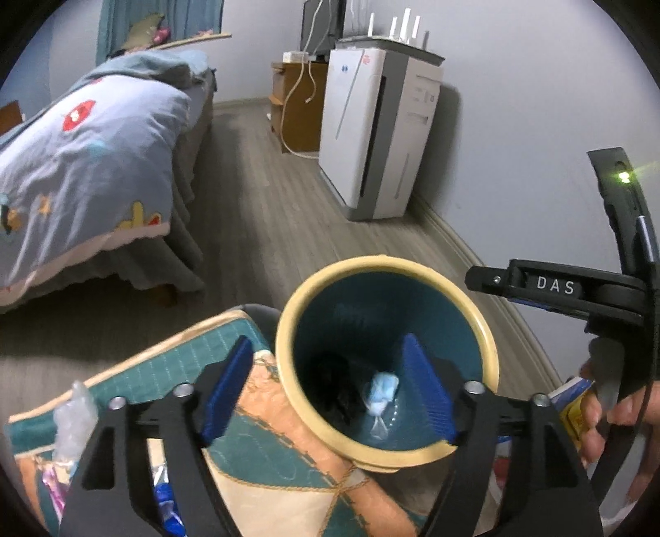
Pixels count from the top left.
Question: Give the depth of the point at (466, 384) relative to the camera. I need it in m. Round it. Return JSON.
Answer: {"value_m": 0.07}

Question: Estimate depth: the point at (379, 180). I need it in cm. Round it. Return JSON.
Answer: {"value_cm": 76}

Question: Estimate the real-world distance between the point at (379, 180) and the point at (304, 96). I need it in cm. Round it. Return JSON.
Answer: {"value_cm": 66}

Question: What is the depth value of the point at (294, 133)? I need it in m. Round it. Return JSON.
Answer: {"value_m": 1.14}

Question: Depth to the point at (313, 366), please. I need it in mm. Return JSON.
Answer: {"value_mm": 400}

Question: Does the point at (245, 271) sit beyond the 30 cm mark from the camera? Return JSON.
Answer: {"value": true}

